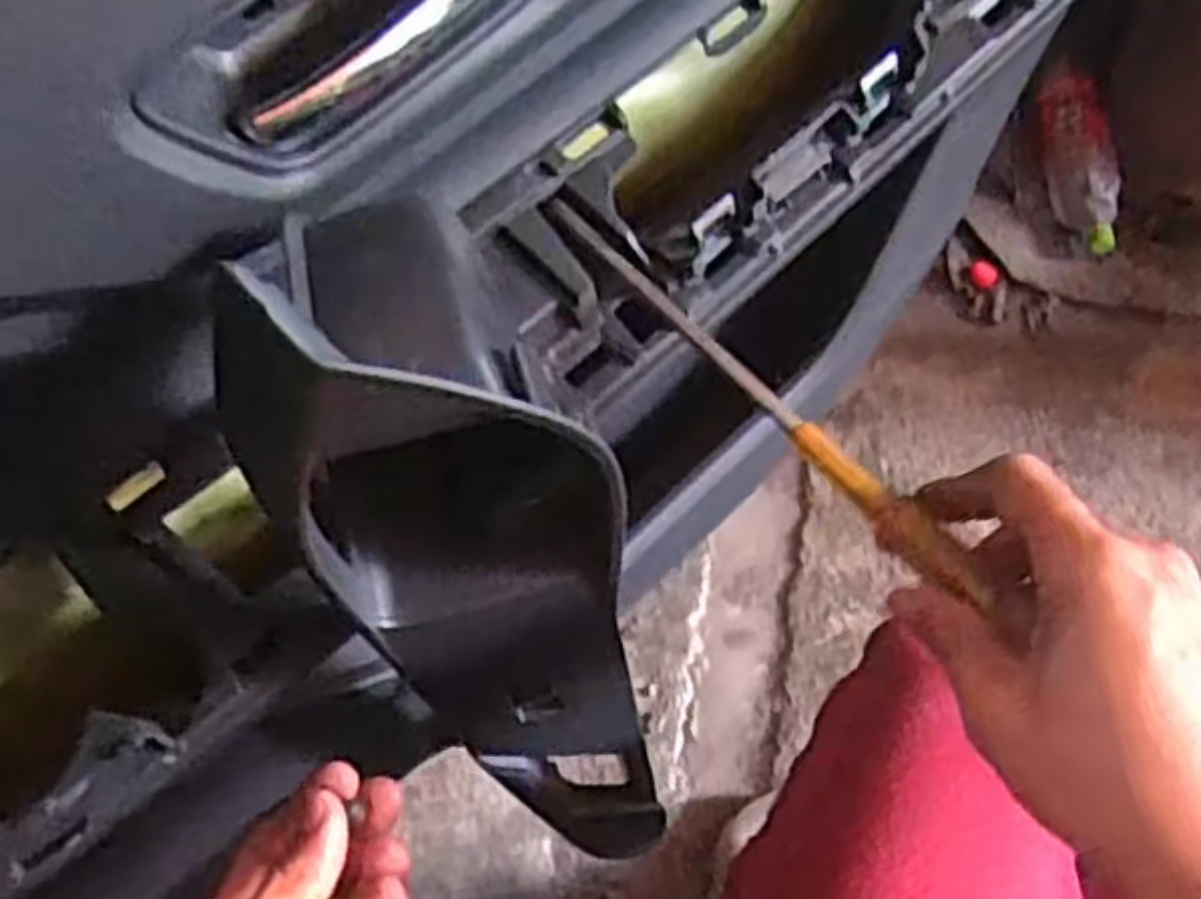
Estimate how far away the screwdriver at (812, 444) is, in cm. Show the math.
Opposite edges: (545, 214), (997, 600)
Real span across the line of sight ~ 22.2 cm
Span in the image = sqrt((997 - 545)**2 + (600 - 214)**2) = 594 px
Focal length ~ 1190 px
Distance from the camera = focal length * real span / span in the image = 1190 * 22.2 / 594 = 44.5 cm
